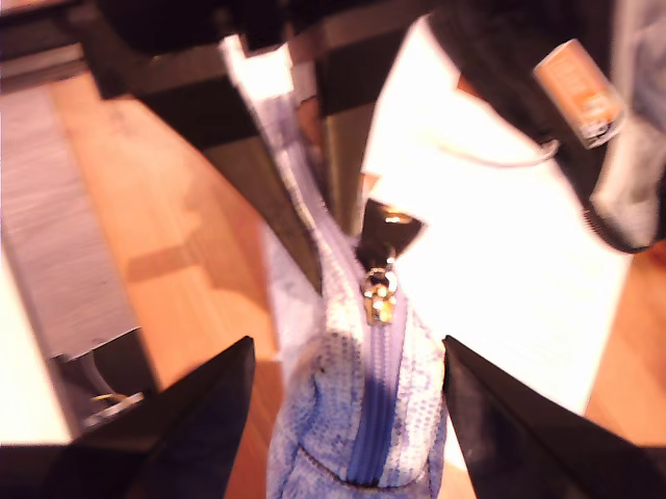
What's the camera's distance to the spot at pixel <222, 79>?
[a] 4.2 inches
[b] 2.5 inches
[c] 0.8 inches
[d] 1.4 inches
a
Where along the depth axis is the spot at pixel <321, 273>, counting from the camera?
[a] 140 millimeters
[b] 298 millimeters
a
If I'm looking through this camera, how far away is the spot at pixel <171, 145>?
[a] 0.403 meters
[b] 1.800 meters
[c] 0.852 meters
a
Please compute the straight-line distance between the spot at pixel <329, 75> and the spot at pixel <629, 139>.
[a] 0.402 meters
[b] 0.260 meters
a
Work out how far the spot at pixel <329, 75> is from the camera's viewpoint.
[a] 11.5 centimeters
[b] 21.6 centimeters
a
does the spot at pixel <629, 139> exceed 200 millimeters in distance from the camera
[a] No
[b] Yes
b
